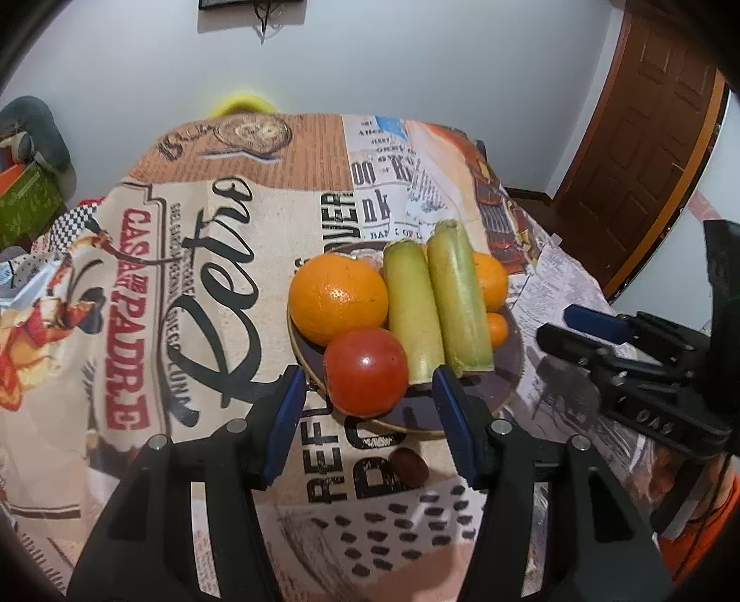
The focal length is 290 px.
Question: Suppose two grippers wait at opposite side edges of the image. Which one, left or right, has the shorter reach to the small tangerine at 498,329?
[1] left [2] right
Answer: [2] right

Question: If the camera were focused on the red tomato at 366,371, would switching to the small tangerine at 498,329 mean focusing farther away?
[1] no [2] yes
Answer: [2] yes

Question: An instruction says 'move ___ from the red tomato at 366,371 to reach the small tangerine at 498,329' in the camera's view. Which word would make it wrong, left or right?
[1] right [2] left
Answer: [2] left

